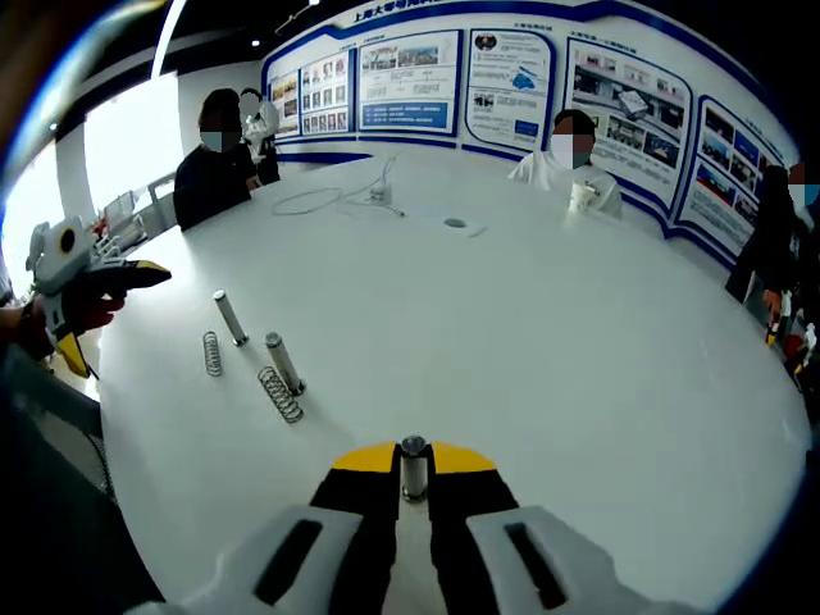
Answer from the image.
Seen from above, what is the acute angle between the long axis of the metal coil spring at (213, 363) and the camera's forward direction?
Roughly 39 deg
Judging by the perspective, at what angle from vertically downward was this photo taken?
Roughly 50 deg
